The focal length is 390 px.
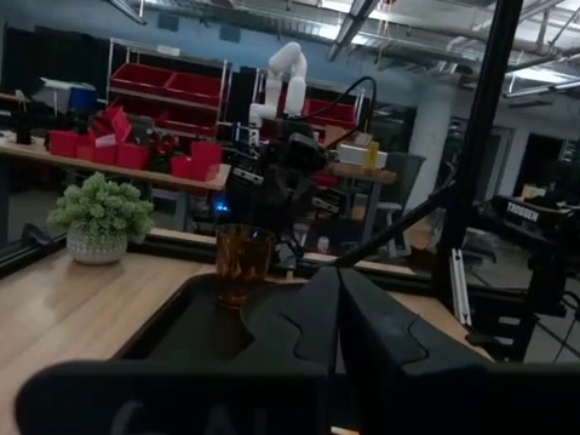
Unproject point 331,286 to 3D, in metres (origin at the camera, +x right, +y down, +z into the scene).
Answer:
(0.010, 0.016, 0.091)

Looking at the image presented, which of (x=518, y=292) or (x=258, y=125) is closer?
(x=518, y=292)

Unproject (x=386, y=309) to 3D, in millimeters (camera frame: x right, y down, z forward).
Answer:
(19, 18, 77)

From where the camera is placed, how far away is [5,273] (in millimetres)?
548

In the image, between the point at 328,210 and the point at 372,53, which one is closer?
the point at 328,210

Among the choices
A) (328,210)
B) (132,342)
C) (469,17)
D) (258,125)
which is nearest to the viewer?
(132,342)

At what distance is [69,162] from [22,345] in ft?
6.633

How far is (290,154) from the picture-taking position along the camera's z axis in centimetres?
60.5

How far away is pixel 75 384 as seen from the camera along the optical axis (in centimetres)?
3.4

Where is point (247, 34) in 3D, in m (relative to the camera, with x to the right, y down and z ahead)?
(-0.487, -2.132, 4.608)

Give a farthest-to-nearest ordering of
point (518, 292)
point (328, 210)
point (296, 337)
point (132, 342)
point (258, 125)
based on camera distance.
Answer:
1. point (258, 125)
2. point (518, 292)
3. point (328, 210)
4. point (132, 342)
5. point (296, 337)

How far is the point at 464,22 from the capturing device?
394.8cm

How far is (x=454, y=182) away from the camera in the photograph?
75.0 cm

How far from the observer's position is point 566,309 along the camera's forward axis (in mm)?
784

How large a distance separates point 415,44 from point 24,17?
4332 mm

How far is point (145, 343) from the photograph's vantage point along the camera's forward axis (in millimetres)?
444

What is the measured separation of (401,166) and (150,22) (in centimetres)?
355.4

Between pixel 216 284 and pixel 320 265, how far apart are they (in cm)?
21.7

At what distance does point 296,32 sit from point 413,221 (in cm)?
441.8

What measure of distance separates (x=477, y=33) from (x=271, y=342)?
4766 millimetres

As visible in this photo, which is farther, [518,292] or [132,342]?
[518,292]

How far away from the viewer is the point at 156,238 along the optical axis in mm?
770

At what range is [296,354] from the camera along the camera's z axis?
0.061 meters
